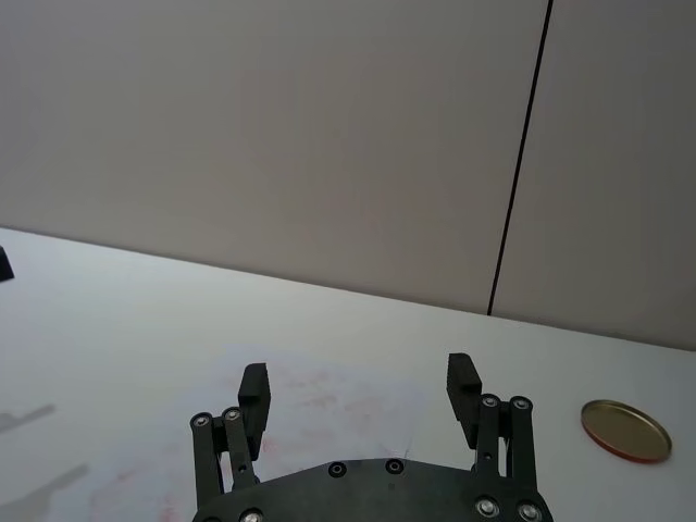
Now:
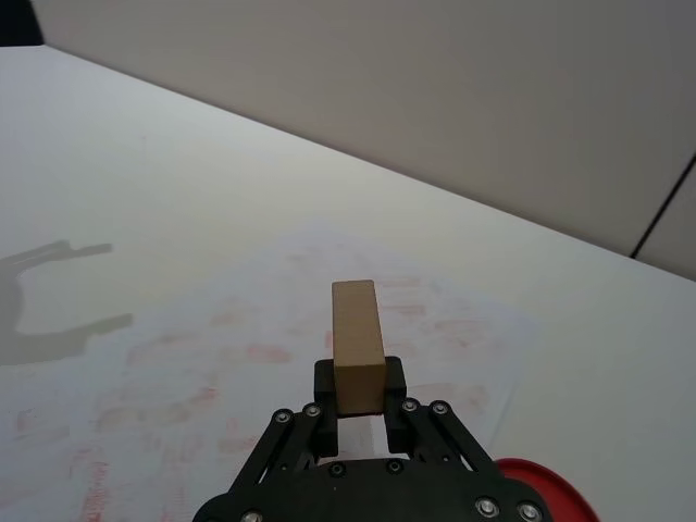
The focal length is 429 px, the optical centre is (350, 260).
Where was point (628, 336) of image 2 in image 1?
[489, 380]
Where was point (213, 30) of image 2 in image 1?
[116, 190]
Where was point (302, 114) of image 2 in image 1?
[207, 248]
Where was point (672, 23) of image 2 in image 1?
[461, 154]
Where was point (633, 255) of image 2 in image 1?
[489, 312]
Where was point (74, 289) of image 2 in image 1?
[26, 455]
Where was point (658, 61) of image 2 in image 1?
[461, 177]
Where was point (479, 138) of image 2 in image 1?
[355, 246]
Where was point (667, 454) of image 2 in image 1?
hidden
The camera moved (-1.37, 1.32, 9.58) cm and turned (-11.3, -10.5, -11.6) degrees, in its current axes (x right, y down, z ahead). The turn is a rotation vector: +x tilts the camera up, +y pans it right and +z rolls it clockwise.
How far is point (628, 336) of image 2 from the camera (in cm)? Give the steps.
In image 1: (489, 380)
Lens distortion: small
Corrected for the turn = (489, 380) rotated by (11.3, 10.5, 11.6) degrees = (554, 332)
Parallax in x = 554 - 628 = -74 px
Pixels from centre = 554 - 350 = 204 px
Depth = (focal length * move right - pixels from centre * move ahead) / parallax = (429 * (-1.37) - 204 * 9.58) / (-74) = (-587.73 - 1954.32) / (-74) = -2542.05 / (-74) = 34.4 cm
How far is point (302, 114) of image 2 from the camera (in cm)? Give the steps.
In image 1: (207, 248)
Lens distortion: small
Corrected for the turn = (207, 248) rotated by (11.3, 10.5, 11.6) degrees = (301, 144)
Parallax in y = 144 - 114 = 30 px
Pixels from centre = 144 - 260 = -116 px
Depth = (focal length * move down - pixels from centre * move ahead) / parallax = (429 * 1.32 - (-116) * 9.58) / 30 = (566.28 - (-1111.28)) / 30 = 1677.56 / 30 = 55.9 cm
